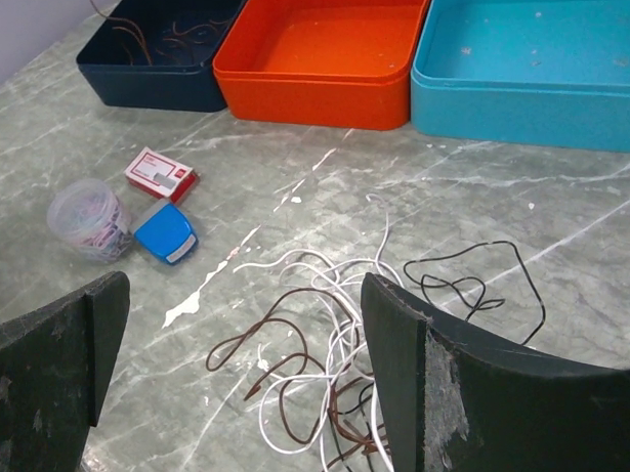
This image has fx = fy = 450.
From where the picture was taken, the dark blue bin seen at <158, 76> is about 0.455 m away.
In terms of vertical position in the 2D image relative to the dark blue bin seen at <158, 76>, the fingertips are further down.
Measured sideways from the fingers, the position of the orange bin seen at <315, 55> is 0.063 m right.
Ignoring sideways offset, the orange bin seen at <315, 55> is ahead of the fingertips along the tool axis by 0.371 m.
